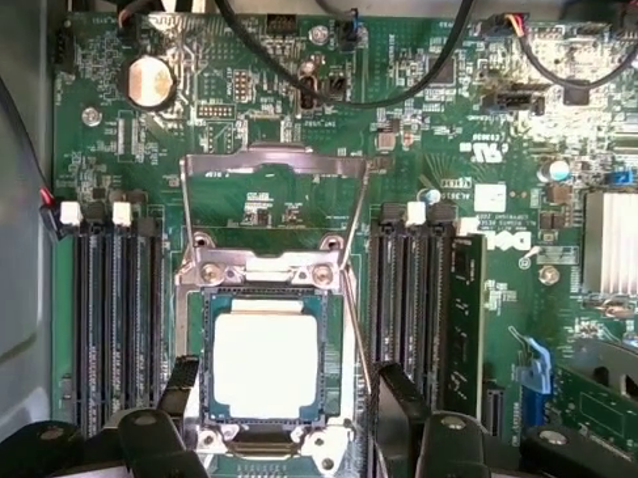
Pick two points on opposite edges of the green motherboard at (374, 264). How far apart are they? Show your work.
True size ≈ 22.4 cm
Edges: (56, 262), (584, 266)
Apparent size = √((584 - 56)² + (266 - 262)²) = 528 px
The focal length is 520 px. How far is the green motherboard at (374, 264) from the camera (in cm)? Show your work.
Depth = focal length × true size / apparent size = 520 × 22.4 / 528 = 22.1 cm
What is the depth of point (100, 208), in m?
0.200
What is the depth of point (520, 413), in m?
0.221
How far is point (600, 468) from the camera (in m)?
0.085
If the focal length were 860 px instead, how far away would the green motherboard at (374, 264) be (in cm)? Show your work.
Depth = focal length × true size / apparent size = 860 × 22.4 / 528 = 36.5 cm
